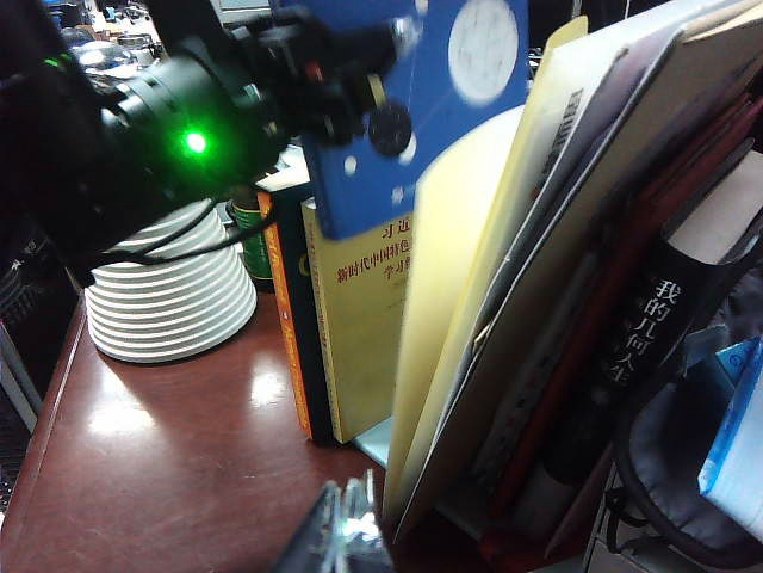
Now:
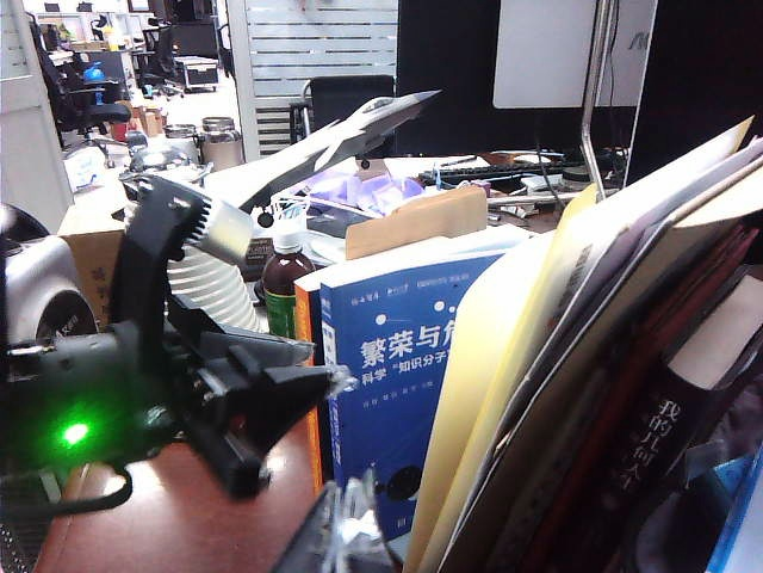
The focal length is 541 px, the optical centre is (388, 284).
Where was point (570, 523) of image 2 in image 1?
[558, 421]
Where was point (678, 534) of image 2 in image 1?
[674, 424]
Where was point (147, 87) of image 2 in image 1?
[108, 10]
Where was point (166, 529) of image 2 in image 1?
[146, 452]
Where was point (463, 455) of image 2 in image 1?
[441, 353]
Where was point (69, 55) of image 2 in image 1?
out of view
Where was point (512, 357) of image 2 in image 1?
[490, 237]
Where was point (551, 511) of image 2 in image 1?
[538, 410]
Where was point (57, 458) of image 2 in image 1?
moved
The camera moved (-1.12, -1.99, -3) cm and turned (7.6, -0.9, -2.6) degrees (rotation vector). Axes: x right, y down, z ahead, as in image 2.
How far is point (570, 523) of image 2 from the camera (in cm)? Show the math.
Same point in image 1: (558, 421)
Lens distortion: small
Without the rotation = (558, 421) rotated by (-7.6, 0.9, 2.6) degrees = (567, 510)
Disparity in y = 510 - 523 = -13 px
Pixels from centre = 510 - 284 = 226 px
Depth = (focal length * move down - pixels from centre * move ahead) / disparity = (541 * (-1.99) - 226 * (-3)) / (-13) = (-1076.59 - (-678)) / (-13) = -398.59 / (-13) = 30.7 cm
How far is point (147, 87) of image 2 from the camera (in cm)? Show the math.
Same point in image 1: (108, 10)
Lens distortion: small
Without the rotation = (108, 10) rotated by (-7.6, 0.9, 2.6) degrees = (144, 85)
Disparity in x = 144 - 147 = -3 px, too small to triangulate
Estimated depth ≈ 487.4 cm
